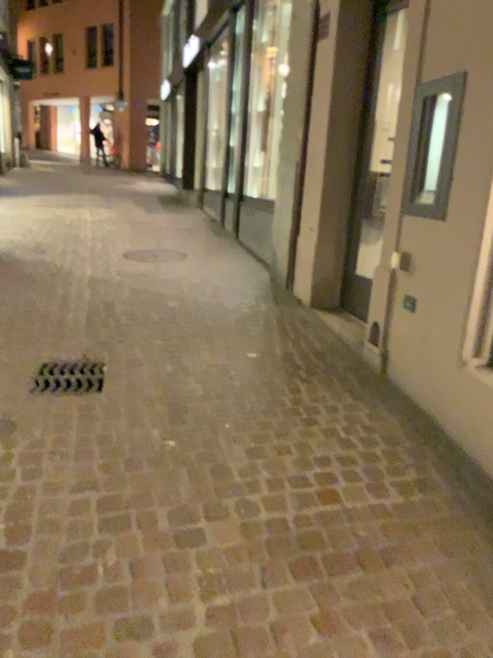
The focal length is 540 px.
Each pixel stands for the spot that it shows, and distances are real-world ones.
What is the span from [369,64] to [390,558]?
11.8 feet

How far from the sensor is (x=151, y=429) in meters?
2.44

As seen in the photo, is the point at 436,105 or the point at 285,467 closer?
the point at 285,467

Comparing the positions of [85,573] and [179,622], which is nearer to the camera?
[179,622]

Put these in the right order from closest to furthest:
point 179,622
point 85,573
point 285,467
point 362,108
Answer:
point 179,622 < point 85,573 < point 285,467 < point 362,108

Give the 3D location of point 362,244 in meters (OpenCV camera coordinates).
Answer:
(0.97, -0.65, 4.49)

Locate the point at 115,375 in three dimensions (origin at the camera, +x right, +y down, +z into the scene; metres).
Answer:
(-0.72, 0.30, 2.98)

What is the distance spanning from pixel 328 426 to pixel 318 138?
2541 mm

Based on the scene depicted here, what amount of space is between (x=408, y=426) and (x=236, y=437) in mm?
828

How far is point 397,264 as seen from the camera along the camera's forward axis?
3045 millimetres

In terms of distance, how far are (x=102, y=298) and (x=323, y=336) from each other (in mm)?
1805

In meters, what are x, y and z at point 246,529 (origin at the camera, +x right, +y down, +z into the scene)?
(0.00, 0.72, 1.86)

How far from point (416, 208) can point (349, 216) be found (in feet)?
5.07

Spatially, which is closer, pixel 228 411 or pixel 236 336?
pixel 228 411

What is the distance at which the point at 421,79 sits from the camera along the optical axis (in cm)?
276

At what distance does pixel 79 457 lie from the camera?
87.0 inches

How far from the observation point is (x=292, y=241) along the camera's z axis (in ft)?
16.0

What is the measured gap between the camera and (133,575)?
5.38 feet

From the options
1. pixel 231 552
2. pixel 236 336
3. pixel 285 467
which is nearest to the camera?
pixel 231 552

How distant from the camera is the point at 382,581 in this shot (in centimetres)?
166

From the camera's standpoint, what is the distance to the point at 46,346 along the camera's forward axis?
10.9ft

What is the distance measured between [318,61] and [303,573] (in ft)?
12.2

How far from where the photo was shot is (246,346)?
3.44 metres
